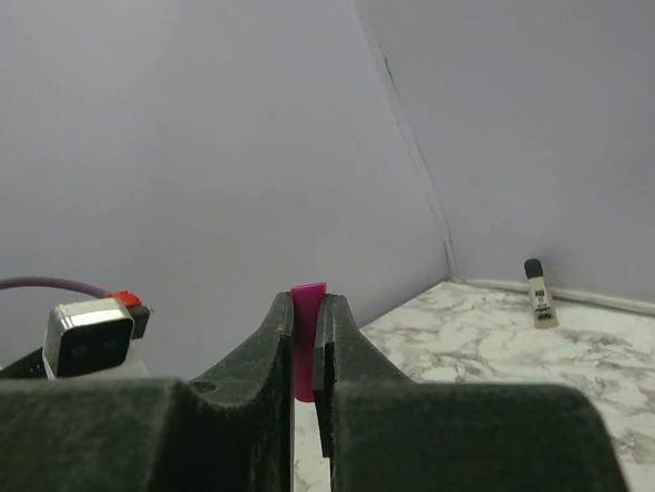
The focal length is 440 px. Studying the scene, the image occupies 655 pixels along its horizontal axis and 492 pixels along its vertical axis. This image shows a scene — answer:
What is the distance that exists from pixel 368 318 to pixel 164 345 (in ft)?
1.316

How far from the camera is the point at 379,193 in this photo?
909 mm

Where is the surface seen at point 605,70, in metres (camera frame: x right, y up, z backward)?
(0.357, 0.225, -0.551)

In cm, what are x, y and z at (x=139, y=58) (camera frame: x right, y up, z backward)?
(-30.0, 29.8, -69.2)

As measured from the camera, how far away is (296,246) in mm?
835

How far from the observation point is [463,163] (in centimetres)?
83.8

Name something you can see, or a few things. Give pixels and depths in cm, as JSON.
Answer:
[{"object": "magenta cap", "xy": [307, 332], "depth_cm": 12.6}]

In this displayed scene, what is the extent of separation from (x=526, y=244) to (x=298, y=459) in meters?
0.777

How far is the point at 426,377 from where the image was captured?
636mm

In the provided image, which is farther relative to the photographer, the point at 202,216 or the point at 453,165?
the point at 453,165

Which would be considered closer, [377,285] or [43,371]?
[43,371]

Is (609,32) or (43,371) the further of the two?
(609,32)

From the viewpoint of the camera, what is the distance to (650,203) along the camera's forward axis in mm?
570

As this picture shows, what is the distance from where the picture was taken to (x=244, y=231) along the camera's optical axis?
788 millimetres

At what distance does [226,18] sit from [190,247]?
0.402 m

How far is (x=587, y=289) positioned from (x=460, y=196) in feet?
0.964

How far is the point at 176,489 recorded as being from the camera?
0.104 feet

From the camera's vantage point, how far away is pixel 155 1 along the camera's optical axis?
0.700 meters
